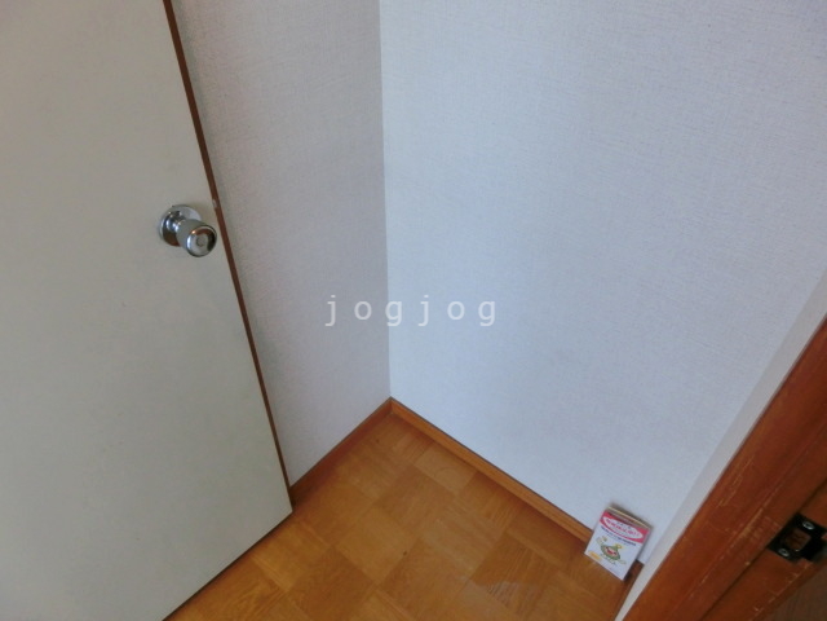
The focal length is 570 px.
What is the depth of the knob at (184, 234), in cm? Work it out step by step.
Edge pixels: (161, 217), (216, 243)
Actual size ≈ 8.8 cm
Apparent size = √((216 − 161)² + (243 − 217)²) = 61 px
Distance from the camera = focal length × actual size / apparent size = 570 × 8.8 / 61 = 82.2 cm
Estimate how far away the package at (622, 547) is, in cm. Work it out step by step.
Edge pixels: (631, 514), (601, 567)
Actual size ≈ 14.0 cm
Apparent size = √((631 − 601)² + (567 − 514)²) = 61 px
Distance from the camera = focal length × actual size / apparent size = 570 × 14.0 / 61 = 130.8 cm
